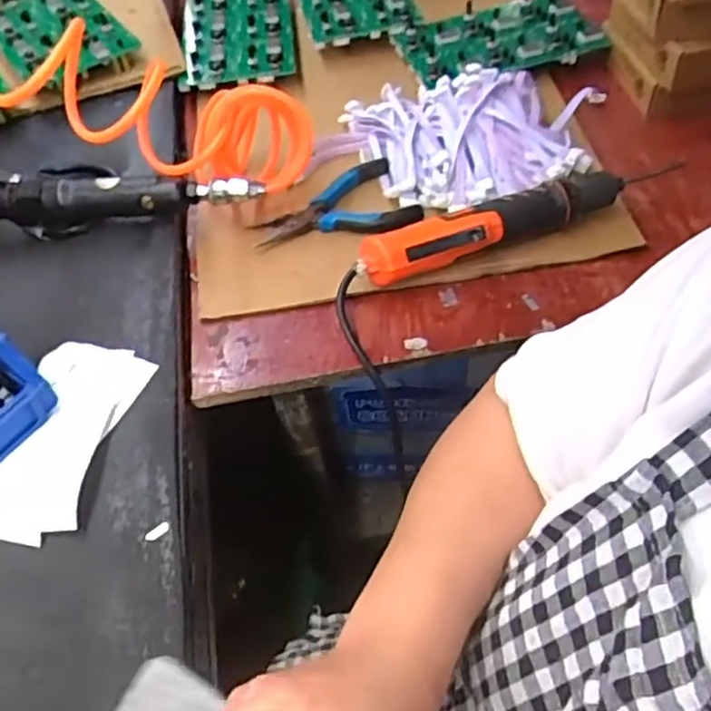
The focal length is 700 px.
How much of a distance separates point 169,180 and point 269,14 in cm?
39.5

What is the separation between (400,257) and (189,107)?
385 mm

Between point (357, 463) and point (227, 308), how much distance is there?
0.59m

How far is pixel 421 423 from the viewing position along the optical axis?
3.381ft

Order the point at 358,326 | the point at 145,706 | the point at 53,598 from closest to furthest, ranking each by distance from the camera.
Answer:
the point at 145,706
the point at 53,598
the point at 358,326

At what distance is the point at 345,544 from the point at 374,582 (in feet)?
2.61

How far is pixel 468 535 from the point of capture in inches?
13.17

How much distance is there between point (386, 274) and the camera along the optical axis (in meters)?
0.57

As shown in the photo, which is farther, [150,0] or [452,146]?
[150,0]

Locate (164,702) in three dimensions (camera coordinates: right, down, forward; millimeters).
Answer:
(-89, 162, 327)

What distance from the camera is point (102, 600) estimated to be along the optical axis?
1.405ft

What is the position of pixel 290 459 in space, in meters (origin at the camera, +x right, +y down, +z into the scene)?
(-0.096, 0.154, 1.043)

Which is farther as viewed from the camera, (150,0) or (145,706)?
(150,0)

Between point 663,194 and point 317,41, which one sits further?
point 317,41

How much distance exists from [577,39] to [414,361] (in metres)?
0.49

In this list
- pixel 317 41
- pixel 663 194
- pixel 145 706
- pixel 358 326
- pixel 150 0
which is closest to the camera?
pixel 145 706

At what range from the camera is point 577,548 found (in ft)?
0.95

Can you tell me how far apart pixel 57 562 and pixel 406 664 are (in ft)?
0.88

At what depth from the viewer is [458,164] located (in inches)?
25.95

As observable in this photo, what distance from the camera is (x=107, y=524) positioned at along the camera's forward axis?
1.495ft

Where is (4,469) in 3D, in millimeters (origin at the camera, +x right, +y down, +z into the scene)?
(-241, 78, 481)

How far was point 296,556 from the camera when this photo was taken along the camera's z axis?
1.08 m

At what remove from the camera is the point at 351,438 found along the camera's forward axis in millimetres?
1059
